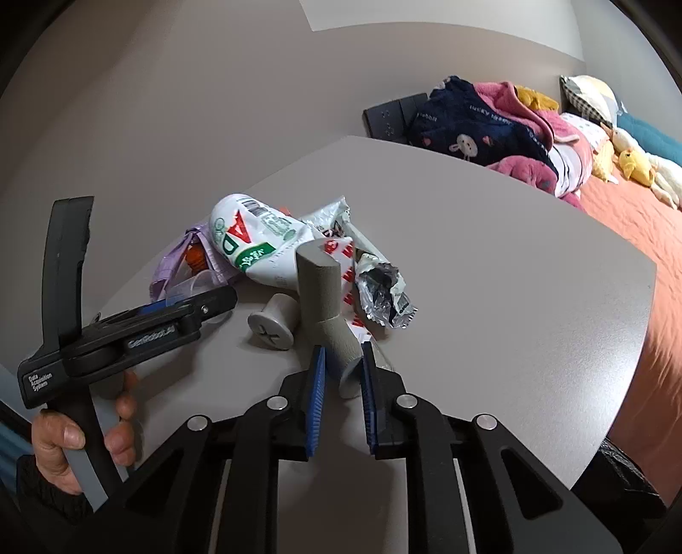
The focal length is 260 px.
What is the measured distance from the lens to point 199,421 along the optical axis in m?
0.063

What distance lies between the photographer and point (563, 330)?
0.112 metres

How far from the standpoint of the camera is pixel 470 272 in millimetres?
161

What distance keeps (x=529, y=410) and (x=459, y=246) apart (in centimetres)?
12.3

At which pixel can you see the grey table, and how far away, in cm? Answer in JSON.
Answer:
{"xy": [511, 277], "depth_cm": 14.7}

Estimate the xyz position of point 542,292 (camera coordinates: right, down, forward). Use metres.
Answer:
(0.128, 0.004, 0.132)

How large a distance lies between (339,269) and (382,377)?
52 mm

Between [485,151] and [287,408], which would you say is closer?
[287,408]

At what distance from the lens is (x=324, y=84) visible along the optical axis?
34.8cm

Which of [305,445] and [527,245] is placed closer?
[305,445]

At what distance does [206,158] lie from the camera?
32.9 cm

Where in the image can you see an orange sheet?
(639,221)

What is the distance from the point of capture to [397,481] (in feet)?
0.317

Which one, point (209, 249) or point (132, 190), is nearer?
point (209, 249)

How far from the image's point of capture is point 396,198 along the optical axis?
24.1 cm

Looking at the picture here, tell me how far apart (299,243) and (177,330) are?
10.0 centimetres

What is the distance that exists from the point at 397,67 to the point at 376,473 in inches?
23.85

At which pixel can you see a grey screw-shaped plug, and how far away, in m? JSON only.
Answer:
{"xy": [273, 324], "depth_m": 0.151}

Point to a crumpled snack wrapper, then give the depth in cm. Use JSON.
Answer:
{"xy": [375, 281], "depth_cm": 13.8}

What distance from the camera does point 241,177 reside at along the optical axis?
1.244 ft

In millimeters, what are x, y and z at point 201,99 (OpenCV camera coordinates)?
(-208, -276, 267)
